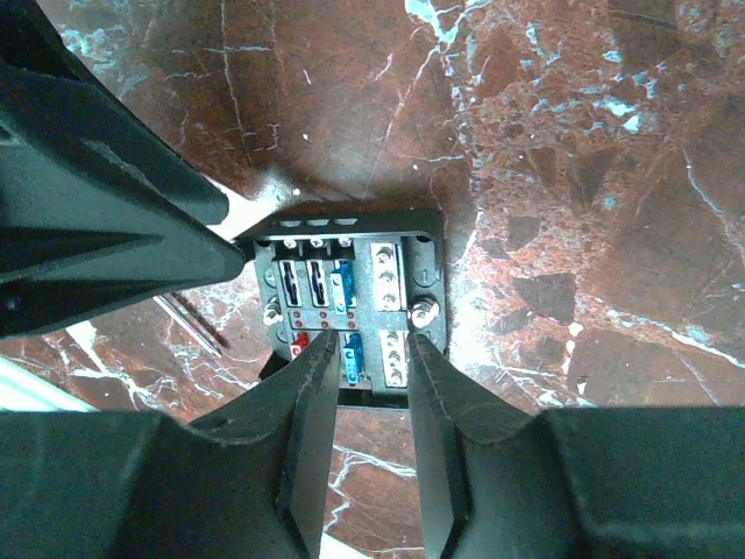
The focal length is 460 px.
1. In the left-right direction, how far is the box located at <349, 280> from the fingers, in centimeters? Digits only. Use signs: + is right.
-0.5
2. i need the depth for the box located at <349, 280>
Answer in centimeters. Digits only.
19.0
